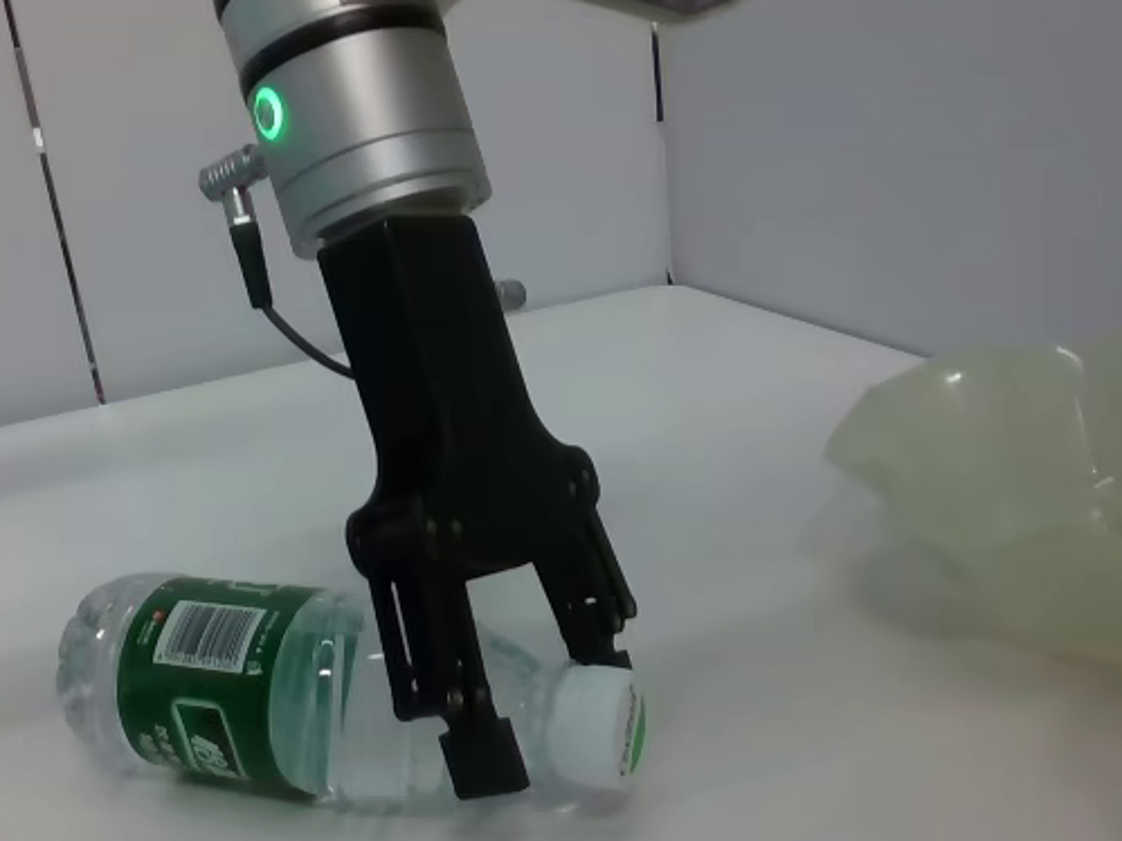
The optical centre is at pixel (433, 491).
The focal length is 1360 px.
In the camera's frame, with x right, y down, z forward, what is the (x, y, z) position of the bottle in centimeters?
(-5.4, 5.5, 38.7)
